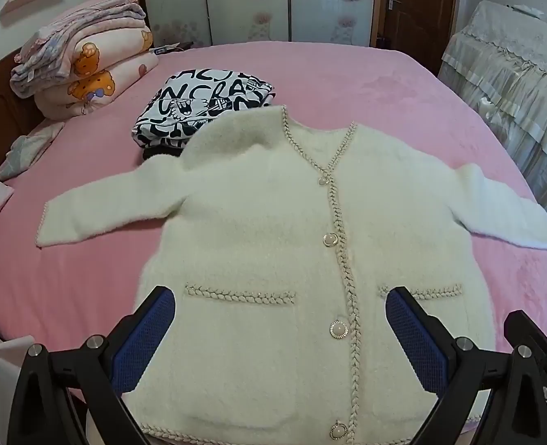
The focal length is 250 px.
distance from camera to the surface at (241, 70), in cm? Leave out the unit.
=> 91.8
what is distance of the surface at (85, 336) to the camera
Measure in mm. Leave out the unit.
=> 285
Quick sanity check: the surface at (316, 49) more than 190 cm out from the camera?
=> No
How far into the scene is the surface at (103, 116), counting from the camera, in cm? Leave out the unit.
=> 77.4
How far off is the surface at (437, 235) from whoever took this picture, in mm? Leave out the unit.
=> 365
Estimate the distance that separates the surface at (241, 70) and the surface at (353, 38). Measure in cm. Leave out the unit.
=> 144.3
